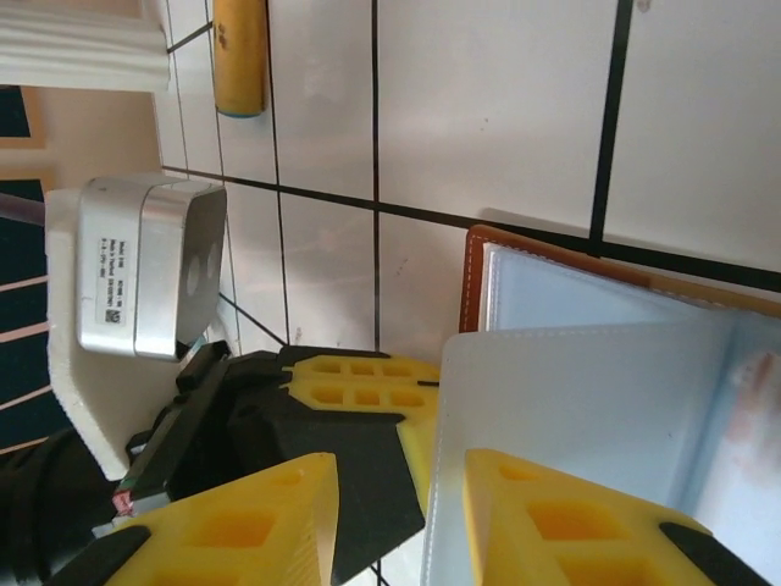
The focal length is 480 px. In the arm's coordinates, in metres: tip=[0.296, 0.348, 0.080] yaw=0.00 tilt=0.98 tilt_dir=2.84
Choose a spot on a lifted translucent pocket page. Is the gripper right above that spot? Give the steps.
Lifted translucent pocket page: at (574, 391)
Going straight down, the gripper lands at: (601, 390)
Gap right in the image ≈ 0.019 m, after correcting for the viewing angle (in raw pixels, the point is left of the landing spot)
Gap up in the image ≈ 0.017 m
Image right, in the arm's axes = (cos(yaw), sin(yaw)) = (cos(0.00), sin(0.00)) = (1.000, 0.000)
Image up, in the arm's axes = (-sin(yaw), cos(yaw)) = (0.000, 1.000)
Move = gap right * image right + gap up * image up = 0.019 * (1.000, 0.000) + 0.017 * (0.000, 1.000) = (0.019, 0.017) m
Goal = tip + move = (0.296, 0.348) + (0.019, 0.017) = (0.315, 0.365) m
Length of the move = sqrt(0.019^2 + 0.017^2) = 0.025 m
Lined up (within 0.02 m)? 0.025 >= 0.02, so no
